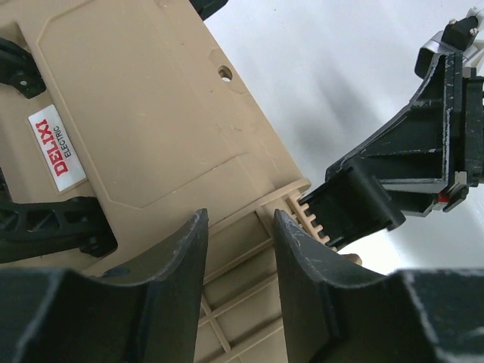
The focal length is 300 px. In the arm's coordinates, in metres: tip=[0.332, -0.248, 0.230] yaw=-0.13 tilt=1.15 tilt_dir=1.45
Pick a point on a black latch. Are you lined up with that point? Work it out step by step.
Black latch: pixel (19, 71)
Where the gripper would land if lowered vertically: (241, 219)
Offset right in the image ≈ -0.146 m
Offset up in the image ≈ 0.101 m
Image right, in the arm's axes = (cos(yaw), sin(yaw)) = (cos(-0.13), sin(-0.13)) = (0.992, -0.130)
Image up, in the arm's axes = (-sin(yaw), cos(yaw)) = (0.130, 0.992)
Move = offset right × image right + offset up × image up = -0.146 × (0.992, -0.130) + 0.101 × (0.130, 0.992) = (-0.132, 0.119) m
New position = tip + move = (0.332, -0.248) + (-0.132, 0.119) = (0.200, -0.129) m
Distance to move = √((-0.132)² + 0.119²) = 0.178 m
Lined up (within 0.02 m)? 0.178 ≥ 0.02, so no
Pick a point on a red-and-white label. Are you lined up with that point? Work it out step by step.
Red-and-white label: pixel (66, 169)
Where the gripper would land if lowered vertically: (241, 219)
Offset right in the image ≈ -0.111 m
Offset up in the image ≈ 0.036 m
Image right, in the arm's axes = (cos(yaw), sin(yaw)) = (cos(-0.13), sin(-0.13)) = (0.992, -0.130)
Image up, in the arm's axes = (-sin(yaw), cos(yaw)) = (0.130, 0.992)
Move = offset right × image right + offset up × image up = -0.111 × (0.992, -0.130) + 0.036 × (0.130, 0.992) = (-0.105, 0.050) m
New position = tip + move = (0.332, -0.248) + (-0.105, 0.050) = (0.227, -0.198) m
Distance to move = √((-0.105)² + 0.050²) = 0.116 m
Lined up (within 0.02 m)? 0.116 ≥ 0.02, so no
